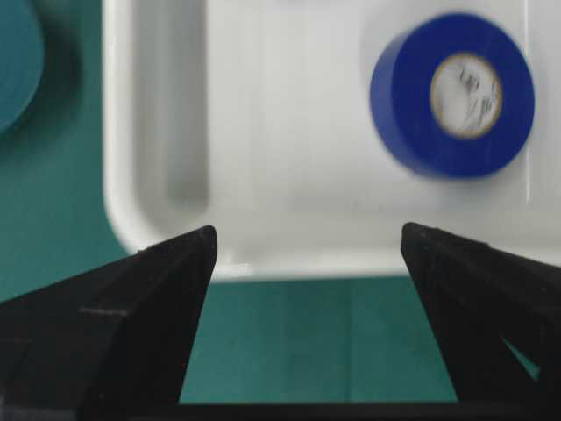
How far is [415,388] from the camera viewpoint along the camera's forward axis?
0.269 metres

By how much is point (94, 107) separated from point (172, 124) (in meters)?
0.031

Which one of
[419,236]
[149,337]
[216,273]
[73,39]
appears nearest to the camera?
[149,337]

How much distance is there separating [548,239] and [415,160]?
0.074 meters

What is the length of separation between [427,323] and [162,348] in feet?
0.586

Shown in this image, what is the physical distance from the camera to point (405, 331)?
26.7 cm

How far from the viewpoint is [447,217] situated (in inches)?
10.66

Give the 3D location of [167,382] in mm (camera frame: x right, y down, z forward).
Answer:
(-23, 34, 118)

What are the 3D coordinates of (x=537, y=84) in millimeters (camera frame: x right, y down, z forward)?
(127, -66, 278)

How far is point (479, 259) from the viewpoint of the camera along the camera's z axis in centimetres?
11.4

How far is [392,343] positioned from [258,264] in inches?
3.79

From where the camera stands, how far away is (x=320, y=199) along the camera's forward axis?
9.93 inches

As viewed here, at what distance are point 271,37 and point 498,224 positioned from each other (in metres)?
0.139

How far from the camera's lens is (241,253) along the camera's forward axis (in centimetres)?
20.2

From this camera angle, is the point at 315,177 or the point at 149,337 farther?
the point at 315,177

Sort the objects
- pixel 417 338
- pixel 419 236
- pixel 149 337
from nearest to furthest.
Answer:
pixel 149 337, pixel 419 236, pixel 417 338

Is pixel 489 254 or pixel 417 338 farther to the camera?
pixel 417 338

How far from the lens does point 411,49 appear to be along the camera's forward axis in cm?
24.4

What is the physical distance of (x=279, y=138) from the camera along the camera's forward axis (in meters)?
0.246

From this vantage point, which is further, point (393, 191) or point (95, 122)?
point (393, 191)

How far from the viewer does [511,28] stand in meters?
0.277

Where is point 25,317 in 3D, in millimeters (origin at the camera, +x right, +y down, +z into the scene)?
(-38, 15, 87)

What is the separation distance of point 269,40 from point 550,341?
0.192 m
